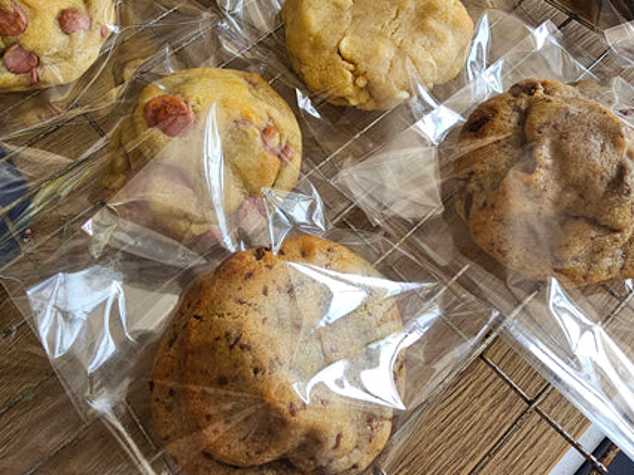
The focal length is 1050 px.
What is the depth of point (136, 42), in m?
0.449
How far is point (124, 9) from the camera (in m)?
0.457
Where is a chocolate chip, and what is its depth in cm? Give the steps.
Location: (168, 115)
Opposite edges: (143, 107), (192, 119)
Size in the image = √((192 - 143)² + (119 - 107)²) = 50 px
Real size ≈ 1.9 cm
Distance = focal length · real size / size in the image = 1050 · 1.9 / 50 = 39.9 cm
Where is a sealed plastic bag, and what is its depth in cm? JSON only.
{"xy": [368, 27], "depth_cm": 44.0}
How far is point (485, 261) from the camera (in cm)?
40.9
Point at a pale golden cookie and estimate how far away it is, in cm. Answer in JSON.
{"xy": [561, 185], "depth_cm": 39.2}
